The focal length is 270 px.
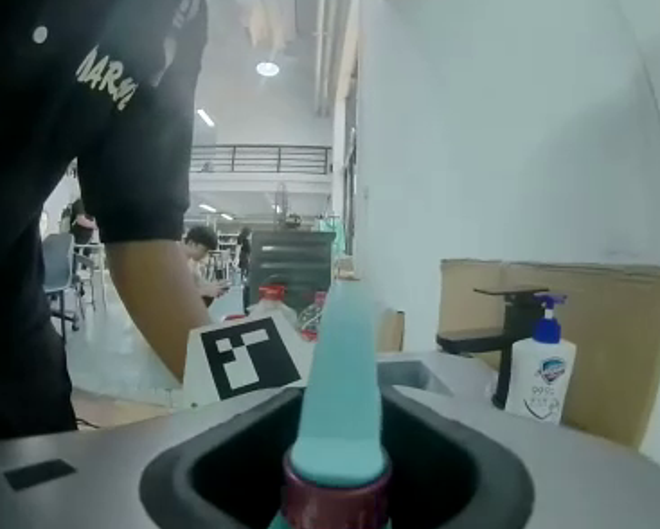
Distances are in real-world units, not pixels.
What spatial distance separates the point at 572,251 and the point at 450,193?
467mm

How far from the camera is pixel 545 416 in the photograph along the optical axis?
23.7 cm

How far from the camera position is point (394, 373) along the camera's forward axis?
519 millimetres

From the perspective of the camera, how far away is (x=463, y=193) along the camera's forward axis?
0.683 meters

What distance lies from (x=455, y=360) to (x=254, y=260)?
4.367ft

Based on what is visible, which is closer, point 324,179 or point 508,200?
point 508,200

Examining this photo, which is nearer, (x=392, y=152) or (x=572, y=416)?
(x=572, y=416)

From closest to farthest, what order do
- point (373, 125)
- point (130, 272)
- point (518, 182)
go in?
point (130, 272)
point (518, 182)
point (373, 125)

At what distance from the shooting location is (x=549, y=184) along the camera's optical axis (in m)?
0.374

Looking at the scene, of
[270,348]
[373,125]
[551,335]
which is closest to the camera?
[270,348]

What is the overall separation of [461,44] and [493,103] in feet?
0.977

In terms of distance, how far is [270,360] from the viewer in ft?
0.585

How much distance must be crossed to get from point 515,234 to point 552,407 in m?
0.344

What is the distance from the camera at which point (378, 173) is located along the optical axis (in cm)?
180.4

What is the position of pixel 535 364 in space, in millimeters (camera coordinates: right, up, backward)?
(220, -111, -243)

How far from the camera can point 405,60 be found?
44.67 inches

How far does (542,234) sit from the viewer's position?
0.397 metres

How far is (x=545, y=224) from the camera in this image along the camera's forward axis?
0.388 m

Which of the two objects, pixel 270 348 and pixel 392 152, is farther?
pixel 392 152

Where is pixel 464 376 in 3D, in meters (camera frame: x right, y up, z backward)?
(0.237, -0.202, -0.435)

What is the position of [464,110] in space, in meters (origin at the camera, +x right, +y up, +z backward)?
(0.377, 0.429, -0.644)

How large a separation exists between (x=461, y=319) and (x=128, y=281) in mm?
689

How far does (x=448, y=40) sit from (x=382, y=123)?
1.012m
